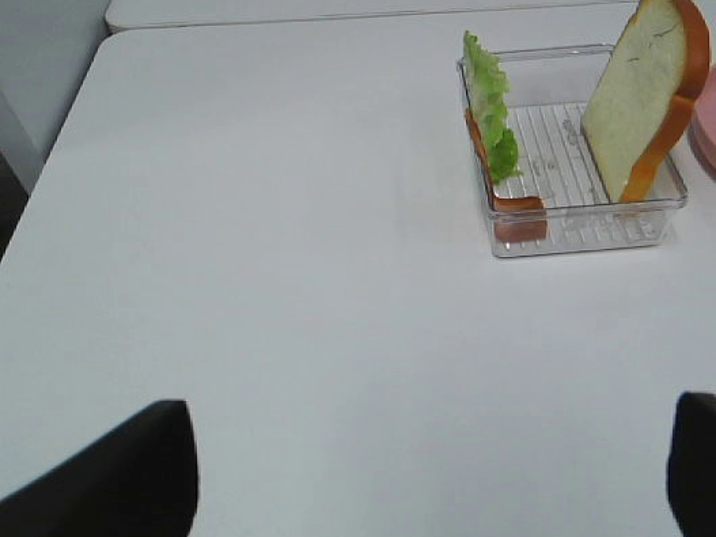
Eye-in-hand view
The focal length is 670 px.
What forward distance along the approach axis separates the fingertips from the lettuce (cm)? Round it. 38 centimetres
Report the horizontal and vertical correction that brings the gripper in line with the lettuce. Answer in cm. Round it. 5 centimetres right and 1 centimetre up
